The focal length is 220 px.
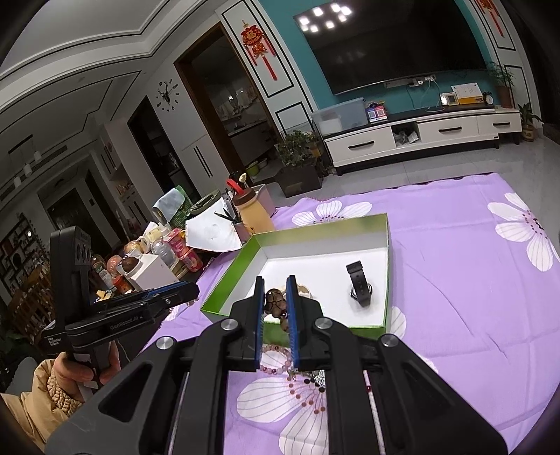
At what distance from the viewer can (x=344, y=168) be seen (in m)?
1.865

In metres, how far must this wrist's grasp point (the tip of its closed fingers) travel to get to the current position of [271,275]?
0.311

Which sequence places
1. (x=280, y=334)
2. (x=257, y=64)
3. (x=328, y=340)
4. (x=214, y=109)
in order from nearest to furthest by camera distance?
(x=328, y=340) < (x=280, y=334) < (x=257, y=64) < (x=214, y=109)

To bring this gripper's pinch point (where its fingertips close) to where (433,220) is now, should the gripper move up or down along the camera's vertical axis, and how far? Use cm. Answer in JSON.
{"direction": "up", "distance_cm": 5.0}

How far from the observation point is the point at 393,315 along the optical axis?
24.2cm

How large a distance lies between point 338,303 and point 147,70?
3.590 m

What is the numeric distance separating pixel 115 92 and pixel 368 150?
11.785 ft

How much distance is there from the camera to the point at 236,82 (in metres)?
3.513

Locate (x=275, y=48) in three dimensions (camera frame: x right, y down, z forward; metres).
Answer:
(-0.015, -1.767, 1.587)

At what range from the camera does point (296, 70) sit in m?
1.684

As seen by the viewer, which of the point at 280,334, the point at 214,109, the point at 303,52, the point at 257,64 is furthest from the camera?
the point at 214,109

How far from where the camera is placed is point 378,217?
0.324m

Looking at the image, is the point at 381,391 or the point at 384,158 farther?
the point at 384,158

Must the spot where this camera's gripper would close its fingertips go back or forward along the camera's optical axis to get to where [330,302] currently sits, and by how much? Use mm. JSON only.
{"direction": "forward", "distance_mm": 184}

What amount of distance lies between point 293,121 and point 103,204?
4.481 meters

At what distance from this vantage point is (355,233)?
35.9 cm

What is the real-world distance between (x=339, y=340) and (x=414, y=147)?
1919 mm

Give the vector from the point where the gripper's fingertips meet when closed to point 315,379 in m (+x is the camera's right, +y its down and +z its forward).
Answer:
(0.046, 0.153, 0.088)

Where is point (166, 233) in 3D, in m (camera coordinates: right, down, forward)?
(-0.411, 0.023, 0.727)

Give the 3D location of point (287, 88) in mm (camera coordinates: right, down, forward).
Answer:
(107, -1392, 1831)

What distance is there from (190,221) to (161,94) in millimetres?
2887

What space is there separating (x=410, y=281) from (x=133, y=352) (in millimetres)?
601

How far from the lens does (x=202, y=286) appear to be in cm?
50.2

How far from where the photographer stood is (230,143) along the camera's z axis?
2791mm

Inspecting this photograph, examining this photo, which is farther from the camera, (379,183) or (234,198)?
(379,183)

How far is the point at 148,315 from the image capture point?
0.147 m

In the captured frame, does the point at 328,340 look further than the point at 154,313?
No
